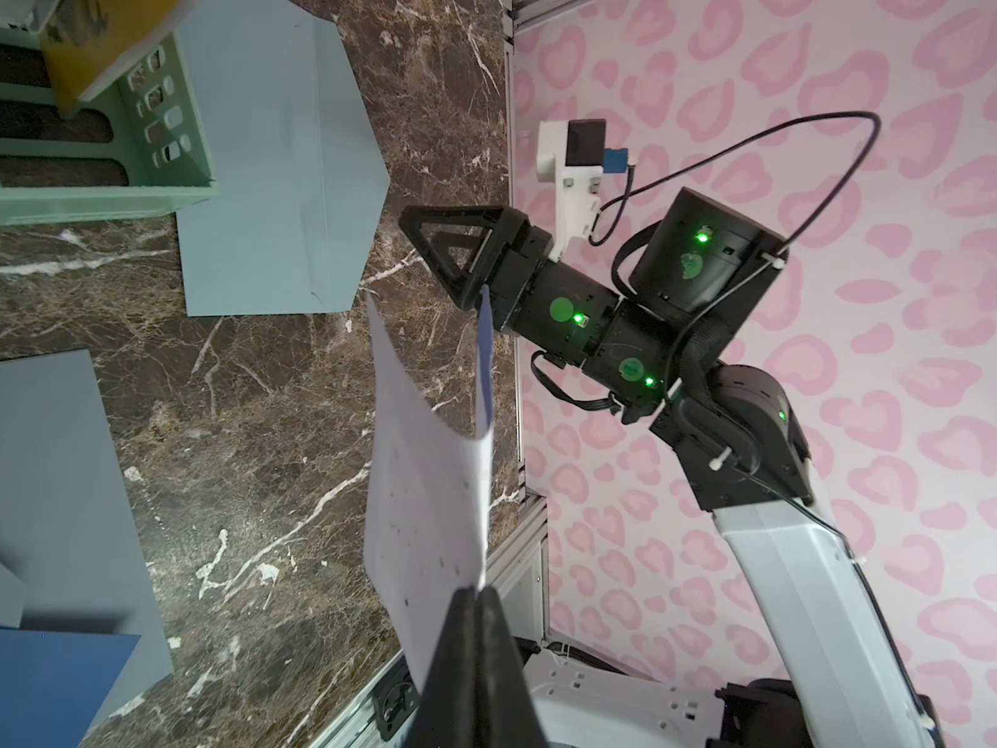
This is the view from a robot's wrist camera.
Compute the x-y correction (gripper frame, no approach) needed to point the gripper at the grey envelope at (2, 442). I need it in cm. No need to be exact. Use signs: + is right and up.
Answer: [-25, -4]
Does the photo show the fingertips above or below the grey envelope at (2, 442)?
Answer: below
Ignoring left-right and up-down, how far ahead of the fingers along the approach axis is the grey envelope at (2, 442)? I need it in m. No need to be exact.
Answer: 0.12
